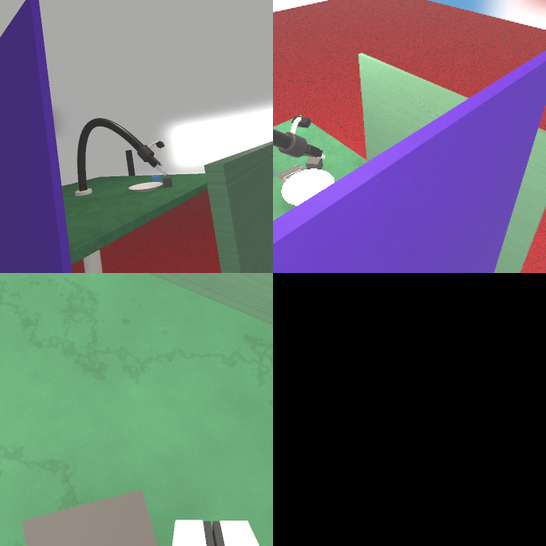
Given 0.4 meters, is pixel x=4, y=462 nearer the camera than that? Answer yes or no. Yes
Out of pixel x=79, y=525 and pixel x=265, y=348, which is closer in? Pixel x=79, y=525
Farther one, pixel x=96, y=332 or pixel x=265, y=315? Pixel x=265, y=315
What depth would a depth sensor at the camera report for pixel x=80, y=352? Around 0.216 meters
